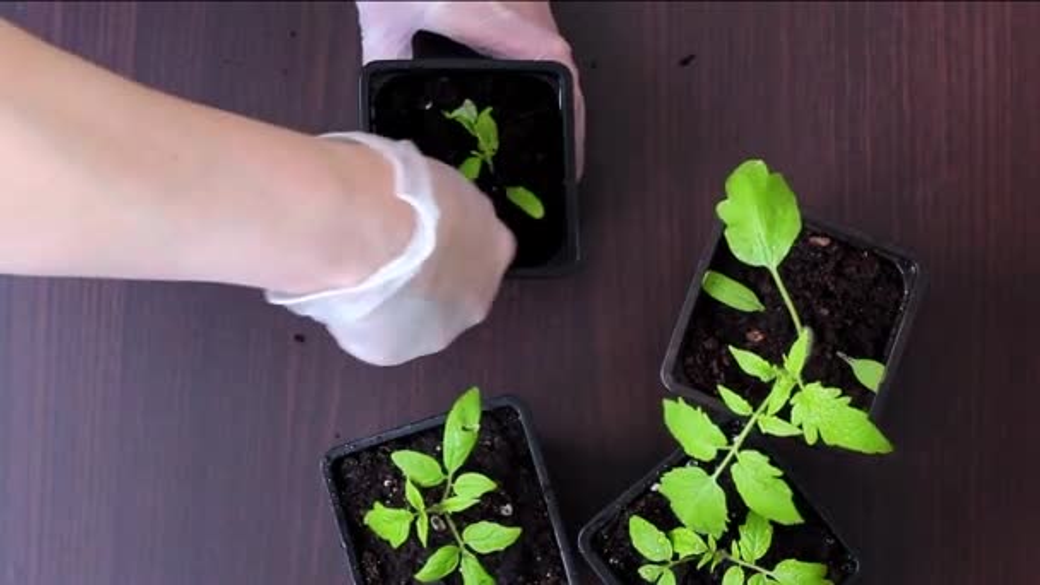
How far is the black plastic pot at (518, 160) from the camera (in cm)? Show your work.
Opposite edges: (361, 127), (574, 127)
Actual size: about 13.5 cm
Size in the image = 574 - 361 = 213 px
Focal length: about 1000 px
Distance = focal length * actual size / size in the image = 1000 * 13.5 / 213 = 63.4 cm
